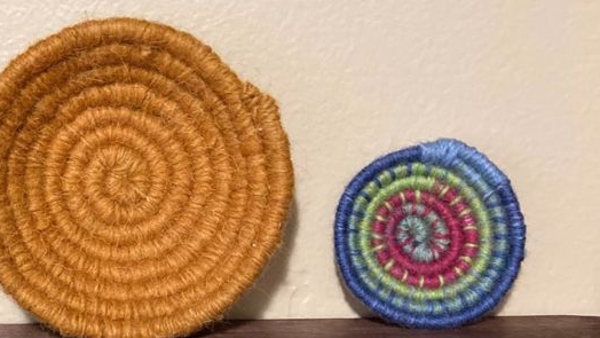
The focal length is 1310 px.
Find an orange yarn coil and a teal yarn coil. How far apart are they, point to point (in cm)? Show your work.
Orange yarn coil: pixel (125, 181), depth ≈ 55.6 cm
Teal yarn coil: pixel (429, 235), depth ≈ 56.5 cm
Gap across the image ≈ 13.3 cm
Depth gap = 56.5 − 55.6 = 0.9 cm
Total distance = √(gap across the image² + depth gap²) = √(13.3² + 0.9²) = 13.3 cm
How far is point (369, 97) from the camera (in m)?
0.575
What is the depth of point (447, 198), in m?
0.564
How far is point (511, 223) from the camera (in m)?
0.559
